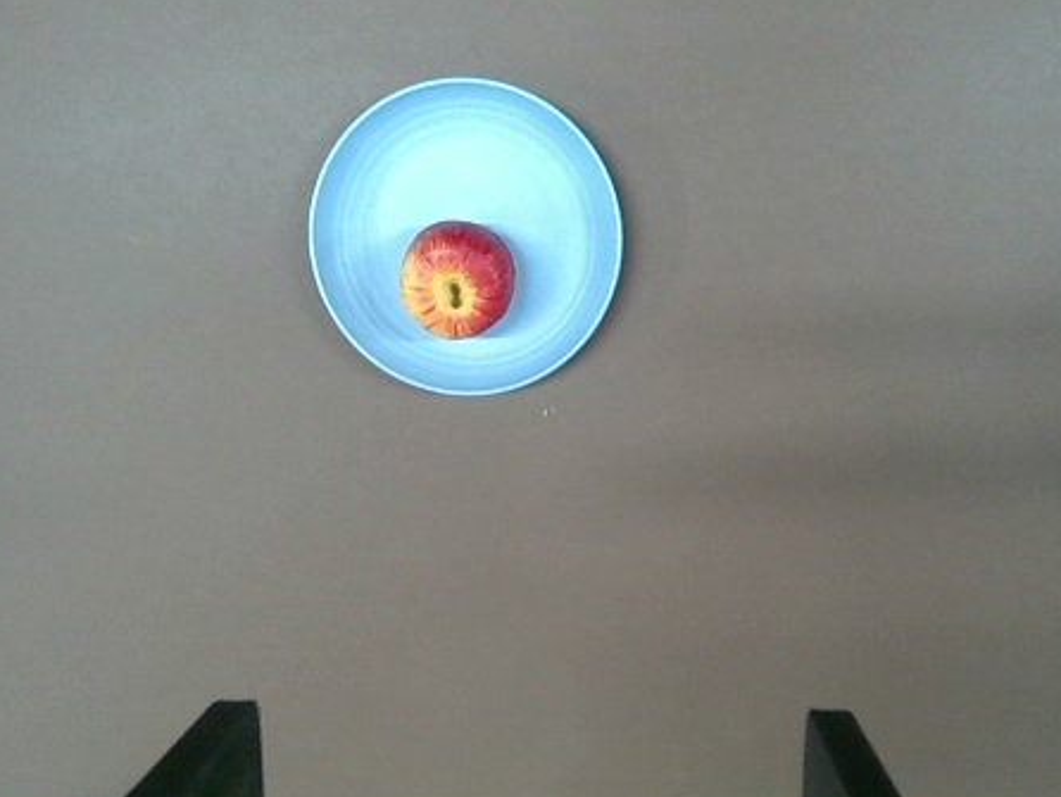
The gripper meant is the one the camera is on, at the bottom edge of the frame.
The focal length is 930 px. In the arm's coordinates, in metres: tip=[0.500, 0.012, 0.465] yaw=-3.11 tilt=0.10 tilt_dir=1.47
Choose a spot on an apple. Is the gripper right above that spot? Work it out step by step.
Apple: pixel (455, 272)
Where the gripper would land: (586, 379)
Offset right in the picture: about -0.074 m
Offset up in the picture: about 0.075 m
Picture right, in the arm's axes = (cos(yaw), sin(yaw)) = (cos(-3.11), sin(-3.11)) = (-1.000, -0.032)
Picture up, in the arm's axes = (-sin(yaw), cos(yaw)) = (0.032, -1.000)
Move = offset right * picture right + offset up * picture up = -0.074 * (-1.000, -0.032) + 0.075 * (0.032, -1.000) = (0.076, -0.073) m
Goal = tip + move = (0.500, 0.012) + (0.076, -0.073) = (0.576, -0.061) m
Distance to move = sqrt(0.076^2 + (-0.073)^2) = 0.105 m
Lined up (within 0.02 m)? 0.105 >= 0.02, so no
